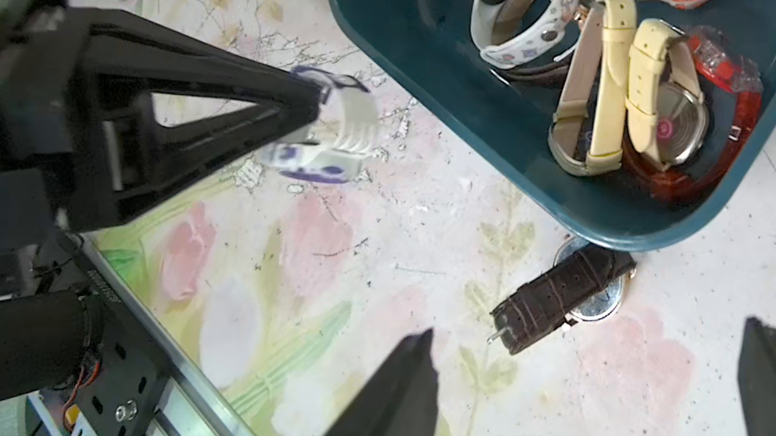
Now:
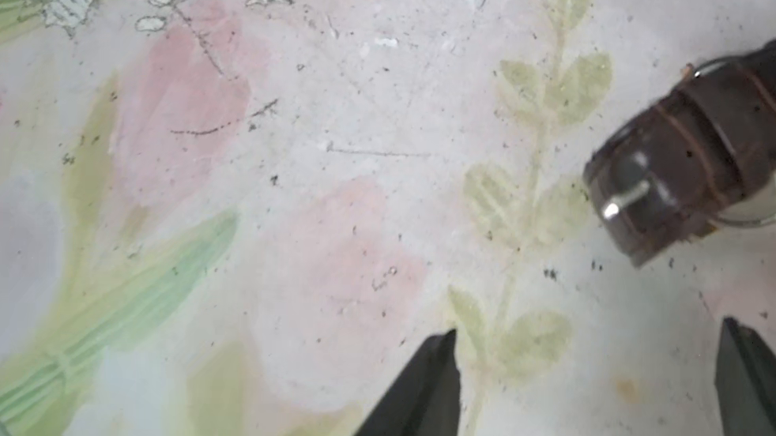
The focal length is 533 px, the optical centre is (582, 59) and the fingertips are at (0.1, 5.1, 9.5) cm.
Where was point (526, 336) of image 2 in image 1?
[497, 372]
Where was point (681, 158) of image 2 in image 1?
[544, 299]
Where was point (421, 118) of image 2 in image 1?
[442, 253]
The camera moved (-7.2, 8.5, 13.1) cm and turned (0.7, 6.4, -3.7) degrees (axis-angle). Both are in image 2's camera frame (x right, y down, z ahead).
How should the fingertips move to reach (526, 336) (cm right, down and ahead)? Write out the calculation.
Same point in image 1: (497, 372)
Lens distortion: small
With the camera's turn undone = (497, 372) rotated by (-0.7, -6.4, 3.7) degrees = (413, 381)
Disparity in x = 413 - 526 = -113 px
Pixels from centre = 413 - 582 = -169 px
Depth = (focal length * move right - pixels from centre * move ahead) / disparity = (533 * (-7.2) - (-169) * 13.1) / (-113) = (-3837.6 - (-2213.9)) / (-113) = -1623.7 / (-113) = 14.4 cm
Right of the camera ≈ -1.5 cm
Down from the camera ≈ 7.0 cm
Offset = (right, down, depth) - fingertips = (-1.5, 7.0, 14.4) - (0.1, 5.1, 9.5) = (-1.6, 1.9, 4.9) cm
Is that point where the fingertips would close? no
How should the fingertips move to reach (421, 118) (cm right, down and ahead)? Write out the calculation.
Same point in image 1: (442, 253)
Lens distortion: small, but non-square pixels can throw off triangulation
Depth by eye ≈ 16.7 cm
Right of the camera ≈ -5.1 cm
Down from the camera ≈ 1.7 cm
Offset = (right, down, depth) - fingertips = (-5.1, 1.7, 16.7) - (0.1, 5.1, 9.5) = (-5.2, -3.4, 7.2) cm
Is that point where the fingertips would close? no
